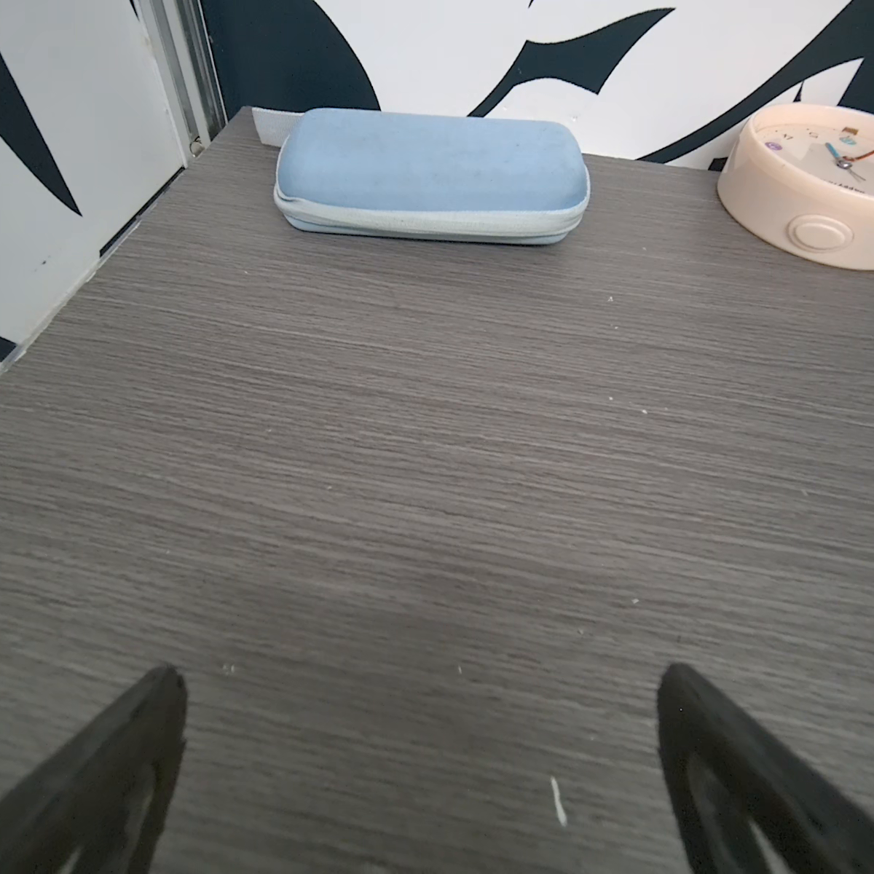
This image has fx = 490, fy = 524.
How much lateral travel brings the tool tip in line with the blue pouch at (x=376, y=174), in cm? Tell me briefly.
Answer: Close to 1.3 cm left.
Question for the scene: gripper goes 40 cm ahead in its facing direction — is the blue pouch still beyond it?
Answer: No
